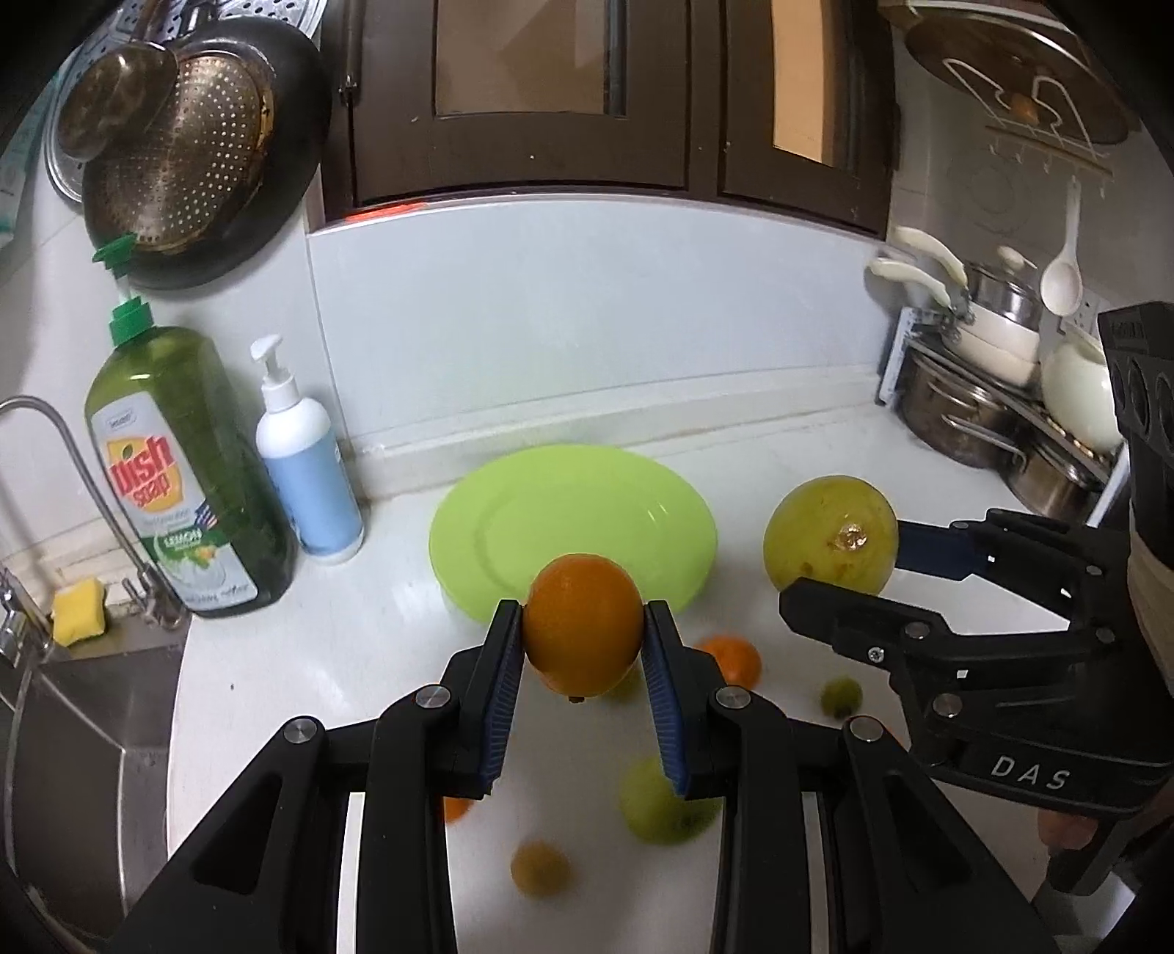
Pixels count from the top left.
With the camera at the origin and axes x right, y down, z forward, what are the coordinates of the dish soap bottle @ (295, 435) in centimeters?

(-19.4, -4.3, 26.0)

